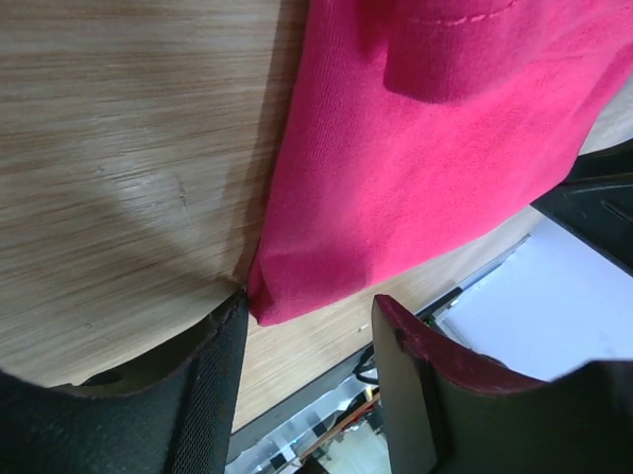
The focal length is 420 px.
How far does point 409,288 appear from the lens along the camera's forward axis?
36.6 centimetres

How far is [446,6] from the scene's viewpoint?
0.06 metres

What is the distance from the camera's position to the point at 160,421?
61 mm

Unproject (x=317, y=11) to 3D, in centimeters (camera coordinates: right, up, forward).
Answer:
(0.0, 3.8, 7.0)

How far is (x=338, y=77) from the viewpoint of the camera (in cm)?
8.0

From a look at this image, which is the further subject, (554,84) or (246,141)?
(554,84)

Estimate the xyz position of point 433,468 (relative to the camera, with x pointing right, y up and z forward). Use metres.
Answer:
(0.020, -0.039, 0.069)

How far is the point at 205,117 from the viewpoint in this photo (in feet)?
0.25

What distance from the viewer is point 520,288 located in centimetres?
75.5

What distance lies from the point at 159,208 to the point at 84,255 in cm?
1.8

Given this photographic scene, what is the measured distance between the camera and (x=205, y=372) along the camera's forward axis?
0.284ft

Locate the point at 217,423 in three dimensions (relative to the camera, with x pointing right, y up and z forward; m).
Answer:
(-0.023, -0.044, 0.097)

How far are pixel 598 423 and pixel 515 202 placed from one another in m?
0.17

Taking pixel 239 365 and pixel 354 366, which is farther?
pixel 354 366

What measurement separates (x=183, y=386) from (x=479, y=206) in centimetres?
13.9

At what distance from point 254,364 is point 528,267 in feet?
2.13

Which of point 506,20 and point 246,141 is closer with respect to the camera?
point 506,20

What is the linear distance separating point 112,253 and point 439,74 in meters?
0.07

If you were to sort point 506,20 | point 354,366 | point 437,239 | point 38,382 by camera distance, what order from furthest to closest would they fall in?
point 354,366 > point 437,239 > point 38,382 > point 506,20

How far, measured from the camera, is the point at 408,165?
0.408ft

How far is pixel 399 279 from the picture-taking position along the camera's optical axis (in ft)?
1.00

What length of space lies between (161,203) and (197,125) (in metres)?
0.02

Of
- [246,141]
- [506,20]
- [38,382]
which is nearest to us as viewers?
[506,20]
